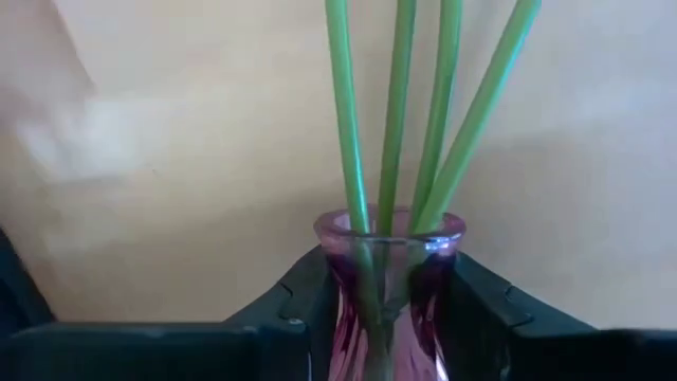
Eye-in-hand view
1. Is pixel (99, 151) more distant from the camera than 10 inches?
no
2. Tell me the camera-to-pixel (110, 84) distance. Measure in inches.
4.2
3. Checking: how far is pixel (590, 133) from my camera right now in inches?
3.8
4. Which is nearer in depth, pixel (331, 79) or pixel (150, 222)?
pixel (331, 79)
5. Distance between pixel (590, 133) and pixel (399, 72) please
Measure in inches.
2.2
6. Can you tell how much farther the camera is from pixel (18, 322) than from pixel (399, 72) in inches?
1.2
